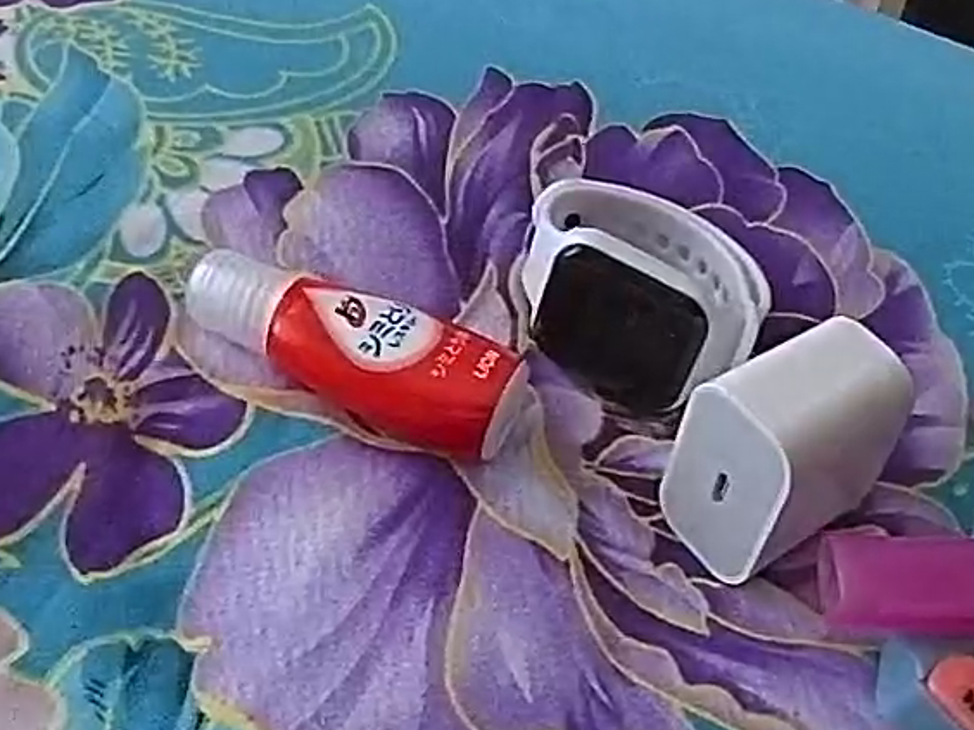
Q: Of the red tube at <427, 382> and the white charger cube, which one is farther from the camera?
A: red tube
Q: Find the true width of the red tube at <427, 382>. Measure in inches. Roughly is fine. Just the number.
A: 1
Q: Tell me how far it is between the red tube at <427, 382> and the white charger cube at <791, 437>. Measure in inches. Roughly is fine. Just the number.
A: 3
